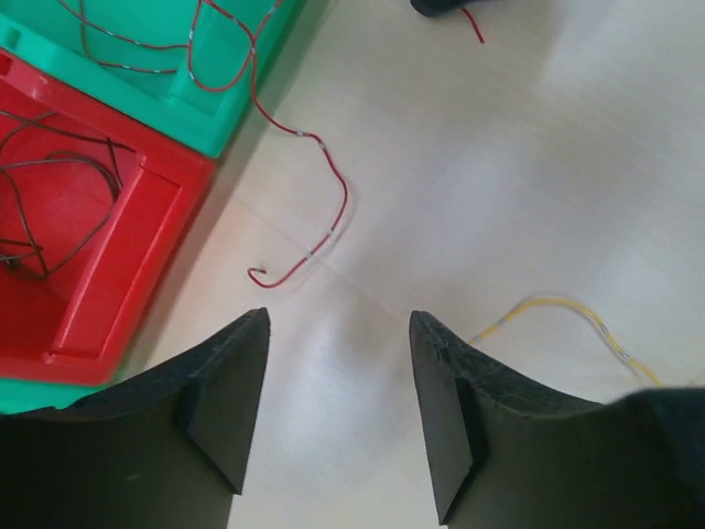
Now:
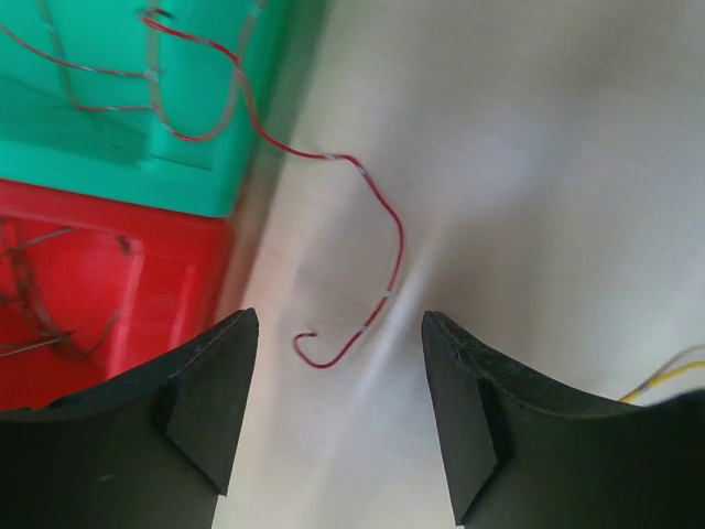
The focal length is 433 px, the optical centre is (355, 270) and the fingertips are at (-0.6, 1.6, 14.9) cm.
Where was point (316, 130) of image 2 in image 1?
[293, 112]
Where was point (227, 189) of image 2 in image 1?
[220, 136]
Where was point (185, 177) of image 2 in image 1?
[192, 117]
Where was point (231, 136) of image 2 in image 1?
[234, 95]
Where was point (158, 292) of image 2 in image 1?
[148, 203]
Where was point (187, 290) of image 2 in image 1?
[171, 208]
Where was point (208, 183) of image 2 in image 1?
[208, 127]
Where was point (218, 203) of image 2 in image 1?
[211, 145]
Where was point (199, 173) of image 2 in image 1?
[204, 117]
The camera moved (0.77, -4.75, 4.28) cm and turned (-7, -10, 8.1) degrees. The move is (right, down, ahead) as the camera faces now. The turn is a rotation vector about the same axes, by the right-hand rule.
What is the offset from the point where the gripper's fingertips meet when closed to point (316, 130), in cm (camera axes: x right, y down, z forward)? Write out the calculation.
Same point in image 1: (293, 112)
Lens distortion: small
Without the rotation = (293, 112) rotated by (7, 10, -8.1) degrees = (341, 57)
Shift in y = 57 - 130 = -73 px
Pixels from centre = 57 - 270 = -213 px
Depth = (focal length · move down - pixels from centre · move ahead) / shift = (433 · (-4.75) - (-213) · 4.28) / (-73) = (-2056.75 - (-911.64)) / (-73) = -1145.11 / (-73) = 15.7 cm
Right of the camera = (x - centre x) · depth / focal length = (316 - 355) · 15.7 / 433 = -1.4 cm
Down from the camera = (y - centre y) · depth / focal length = (130 - 270) · 15.7 / 433 = -5.1 cm
From the fingertips = (right, down, depth) - fingertips = (-1.4, -5.1, 15.7) - (-0.6, 1.6, 14.9) = (-0.8, -6.7, 0.8) cm
Between the fingers? no
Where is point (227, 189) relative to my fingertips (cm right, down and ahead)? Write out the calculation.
Same point in image 1: (220, 136)
Lens distortion: small
Without the rotation = (220, 136) rotated by (7, 10, -8.1) degrees = (274, 98)
Shift in y = 98 - 189 = -91 px
Pixels from centre = 98 - 270 = -172 px
Depth = (focal length · move down - pixels from centre · move ahead) / shift = (433 · (-4.75) - (-172) · 4.28) / (-91) = (-2056.75 - (-736.16)) / (-91) = -1320.59 / (-91) = 14.5 cm
Right of the camera = (x - centre x) · depth / focal length = (227 - 355) · 14.5 / 433 = -4.3 cm
Down from the camera = (y - centre y) · depth / focal length = (189 - 270) · 14.5 / 433 = -2.7 cm
From the fingertips = (right, down, depth) - fingertips = (-4.3, -2.7, 14.5) - (-0.6, 1.6, 14.9) = (-3.7, -4.3, -0.4) cm
Between the fingers? no
